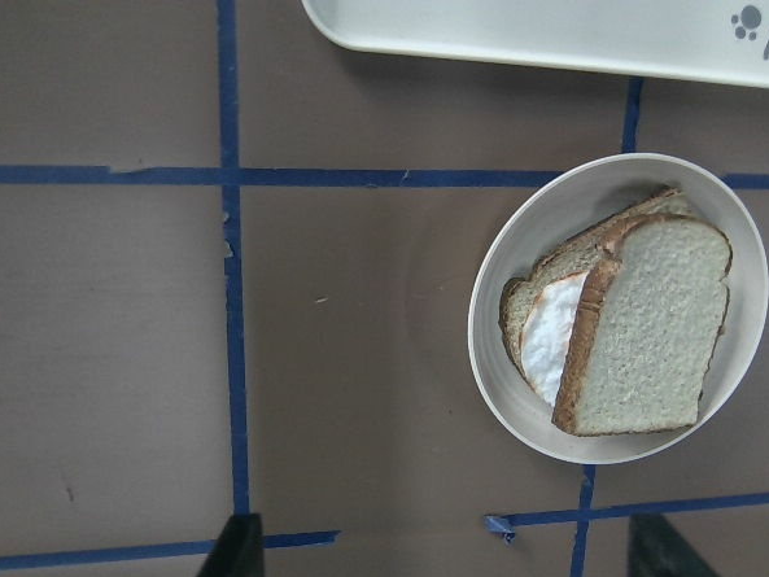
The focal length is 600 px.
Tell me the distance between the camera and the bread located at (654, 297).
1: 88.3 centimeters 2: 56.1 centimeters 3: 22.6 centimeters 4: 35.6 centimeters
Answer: 4
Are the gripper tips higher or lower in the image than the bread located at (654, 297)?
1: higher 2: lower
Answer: 2
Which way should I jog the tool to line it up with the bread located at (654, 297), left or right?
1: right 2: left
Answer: 1
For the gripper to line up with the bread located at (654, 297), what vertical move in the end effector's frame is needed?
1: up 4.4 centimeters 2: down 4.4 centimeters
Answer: 1
